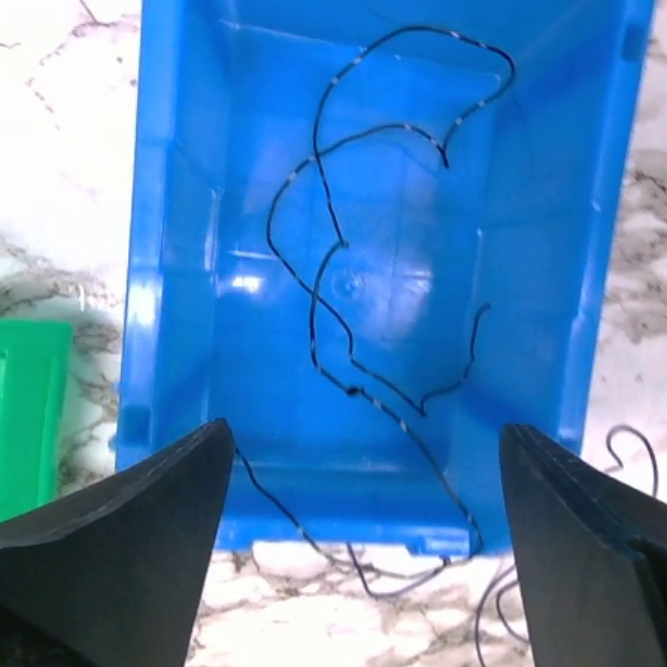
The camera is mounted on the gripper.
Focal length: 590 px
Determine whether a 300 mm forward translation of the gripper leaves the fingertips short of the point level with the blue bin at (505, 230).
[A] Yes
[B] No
B
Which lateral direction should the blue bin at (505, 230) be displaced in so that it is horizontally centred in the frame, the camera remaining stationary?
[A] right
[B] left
B
